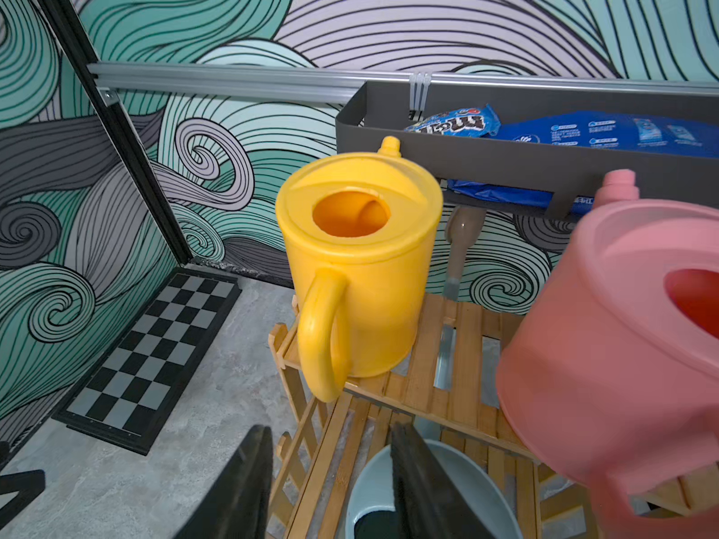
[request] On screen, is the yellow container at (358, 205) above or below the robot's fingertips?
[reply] above
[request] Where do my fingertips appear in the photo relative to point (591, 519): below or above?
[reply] above
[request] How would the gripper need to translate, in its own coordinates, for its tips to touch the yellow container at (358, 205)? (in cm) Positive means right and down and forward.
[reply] [1.9, -3.5, 12.3]
